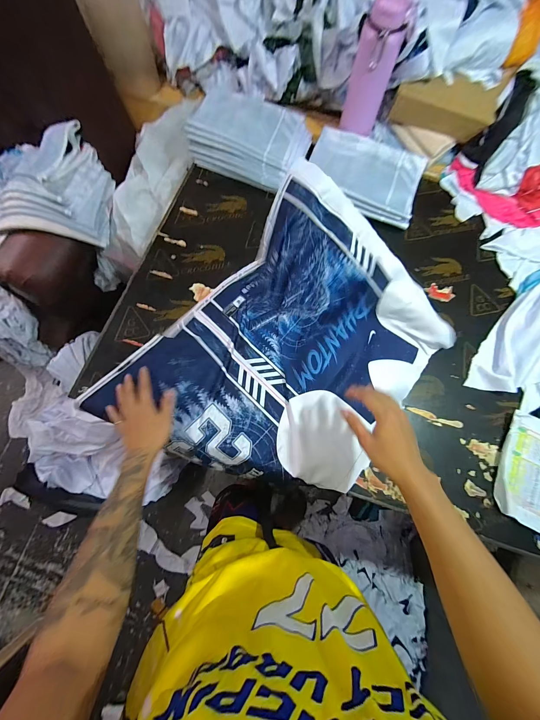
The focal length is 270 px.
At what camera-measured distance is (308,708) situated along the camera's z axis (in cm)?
18.9

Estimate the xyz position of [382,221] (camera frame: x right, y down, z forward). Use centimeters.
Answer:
(30.1, -36.9, 72.0)

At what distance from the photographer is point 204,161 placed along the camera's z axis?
0.734m

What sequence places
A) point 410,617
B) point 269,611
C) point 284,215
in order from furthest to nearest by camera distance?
point 410,617 > point 284,215 > point 269,611

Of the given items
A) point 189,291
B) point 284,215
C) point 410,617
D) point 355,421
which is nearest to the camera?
point 355,421

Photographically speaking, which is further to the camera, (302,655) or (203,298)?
(203,298)

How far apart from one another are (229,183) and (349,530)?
1.367m

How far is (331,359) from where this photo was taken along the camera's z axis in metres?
0.603

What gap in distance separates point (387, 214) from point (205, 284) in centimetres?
51.2

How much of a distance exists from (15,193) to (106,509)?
2.807ft

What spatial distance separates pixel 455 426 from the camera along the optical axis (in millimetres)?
595

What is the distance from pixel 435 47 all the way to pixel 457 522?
37.53 inches

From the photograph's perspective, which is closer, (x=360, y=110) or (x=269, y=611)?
(x=269, y=611)

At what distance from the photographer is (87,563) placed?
335 millimetres

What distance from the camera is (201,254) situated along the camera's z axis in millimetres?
690

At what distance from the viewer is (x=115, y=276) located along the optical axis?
95.5 cm

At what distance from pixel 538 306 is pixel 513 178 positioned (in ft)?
1.180

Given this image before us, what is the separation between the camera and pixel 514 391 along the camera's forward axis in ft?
1.920

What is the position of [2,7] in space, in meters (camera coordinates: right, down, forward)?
(-0.560, -0.738, 0.566)

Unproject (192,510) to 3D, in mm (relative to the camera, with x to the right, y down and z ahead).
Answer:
(-346, 673, 1208)

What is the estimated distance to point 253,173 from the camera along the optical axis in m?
0.721

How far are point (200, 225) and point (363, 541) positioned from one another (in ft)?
4.199

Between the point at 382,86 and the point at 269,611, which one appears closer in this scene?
the point at 269,611
